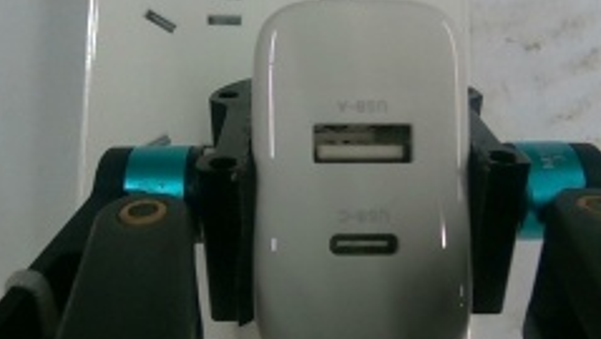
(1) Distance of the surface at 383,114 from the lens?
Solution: 0.088 metres
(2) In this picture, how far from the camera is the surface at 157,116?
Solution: 0.120 metres
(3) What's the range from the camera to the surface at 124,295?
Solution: 0.061 metres
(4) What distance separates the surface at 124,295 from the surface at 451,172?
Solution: 0.053 metres
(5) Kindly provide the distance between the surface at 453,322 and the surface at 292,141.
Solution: 0.038 metres
